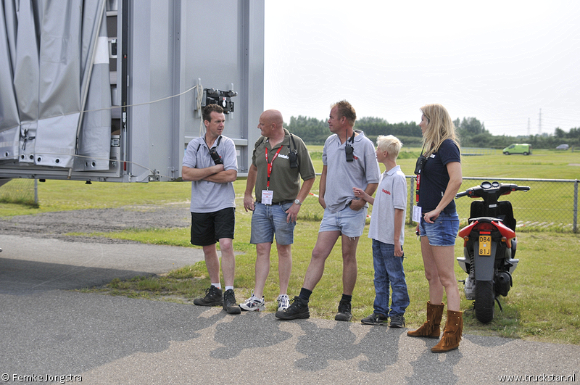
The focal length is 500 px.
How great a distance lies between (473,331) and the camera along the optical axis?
14.4 feet

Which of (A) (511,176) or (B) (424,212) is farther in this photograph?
(A) (511,176)

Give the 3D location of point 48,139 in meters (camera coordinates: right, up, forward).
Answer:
(-2.84, 0.62, 5.89)

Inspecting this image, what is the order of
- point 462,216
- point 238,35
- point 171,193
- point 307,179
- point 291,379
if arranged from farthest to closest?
point 171,193
point 462,216
point 238,35
point 307,179
point 291,379

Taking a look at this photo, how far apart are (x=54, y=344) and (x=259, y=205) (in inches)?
87.7

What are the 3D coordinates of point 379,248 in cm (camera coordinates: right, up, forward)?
(83, -51, 462)

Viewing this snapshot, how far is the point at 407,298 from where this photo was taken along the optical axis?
453 cm

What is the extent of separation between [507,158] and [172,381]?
5925 cm

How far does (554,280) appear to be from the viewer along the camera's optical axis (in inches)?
250

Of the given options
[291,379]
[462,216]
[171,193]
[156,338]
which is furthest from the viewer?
[171,193]

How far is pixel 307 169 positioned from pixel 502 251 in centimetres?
205

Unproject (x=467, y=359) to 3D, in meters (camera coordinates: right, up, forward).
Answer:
(1.31, -1.24, 3.71)

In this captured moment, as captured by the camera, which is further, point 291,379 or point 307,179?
point 307,179

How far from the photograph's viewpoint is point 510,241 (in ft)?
15.8

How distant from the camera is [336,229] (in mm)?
4820

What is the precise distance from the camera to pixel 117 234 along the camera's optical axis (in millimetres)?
10328

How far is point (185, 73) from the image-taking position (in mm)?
6027

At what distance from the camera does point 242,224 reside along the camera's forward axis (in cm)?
1278

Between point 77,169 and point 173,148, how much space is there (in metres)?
1.13

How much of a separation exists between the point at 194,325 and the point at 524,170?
3920 cm

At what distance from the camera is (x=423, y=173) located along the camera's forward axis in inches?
163

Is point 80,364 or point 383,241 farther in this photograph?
point 383,241

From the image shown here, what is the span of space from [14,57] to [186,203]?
13.5 m
